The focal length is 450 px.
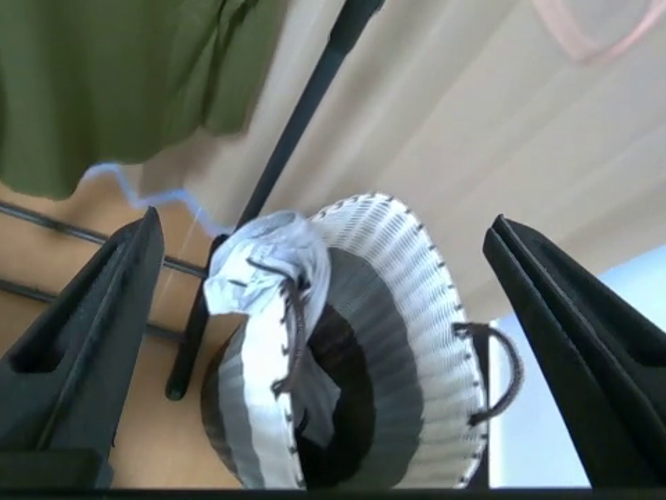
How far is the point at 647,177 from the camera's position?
0.810 m

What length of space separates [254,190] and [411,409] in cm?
54.5

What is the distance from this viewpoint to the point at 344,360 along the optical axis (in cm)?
100.8

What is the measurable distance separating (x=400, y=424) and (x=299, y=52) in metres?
0.644

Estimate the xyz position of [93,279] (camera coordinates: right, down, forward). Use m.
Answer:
(-0.057, 0.007, 0.104)

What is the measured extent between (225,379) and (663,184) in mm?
804

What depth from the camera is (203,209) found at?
3.580 ft

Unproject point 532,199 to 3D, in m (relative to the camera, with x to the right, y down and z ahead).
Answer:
(0.384, -0.098, 0.916)

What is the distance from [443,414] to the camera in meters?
0.726

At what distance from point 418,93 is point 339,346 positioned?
55.2cm

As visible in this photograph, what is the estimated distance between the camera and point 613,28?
2.011ft

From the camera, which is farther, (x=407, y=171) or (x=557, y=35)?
(x=407, y=171)

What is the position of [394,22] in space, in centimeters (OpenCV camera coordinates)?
(8.4, -31.1, 63.1)

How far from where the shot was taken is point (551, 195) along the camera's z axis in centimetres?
90.0

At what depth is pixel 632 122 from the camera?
0.735 m

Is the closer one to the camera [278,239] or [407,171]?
[278,239]

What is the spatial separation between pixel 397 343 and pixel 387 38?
0.525 metres

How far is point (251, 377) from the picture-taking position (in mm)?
619

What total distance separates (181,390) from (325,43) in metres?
0.702

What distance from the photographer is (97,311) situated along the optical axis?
0.096 m

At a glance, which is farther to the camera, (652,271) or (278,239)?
(652,271)
